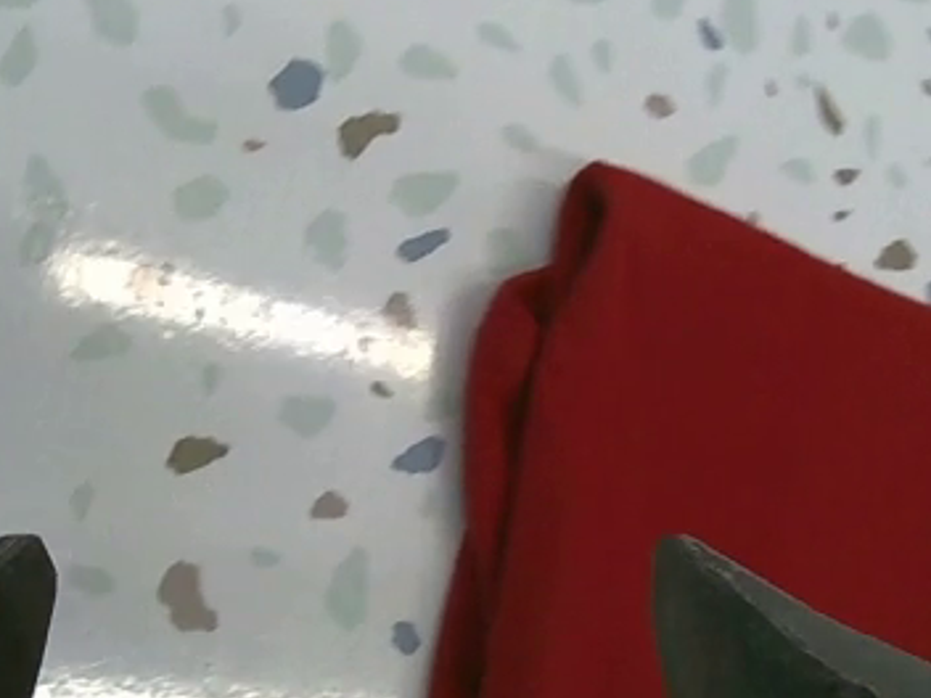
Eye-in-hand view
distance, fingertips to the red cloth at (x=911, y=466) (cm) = 25.5
